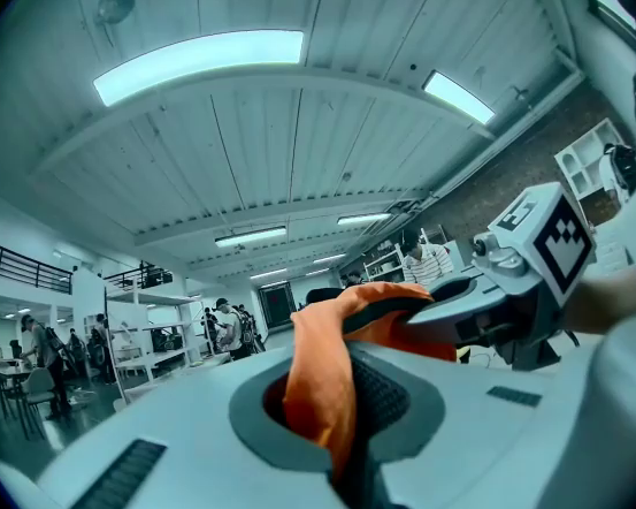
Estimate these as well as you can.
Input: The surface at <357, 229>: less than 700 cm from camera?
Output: Yes
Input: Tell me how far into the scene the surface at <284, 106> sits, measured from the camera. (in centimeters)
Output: 126.6 cm
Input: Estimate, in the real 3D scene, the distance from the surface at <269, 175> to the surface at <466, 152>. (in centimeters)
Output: 338.0 cm
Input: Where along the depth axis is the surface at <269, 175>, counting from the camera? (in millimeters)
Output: 2090 mm
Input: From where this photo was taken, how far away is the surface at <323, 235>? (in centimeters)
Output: 445.0 cm
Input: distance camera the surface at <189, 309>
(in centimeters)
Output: 325.7 cm
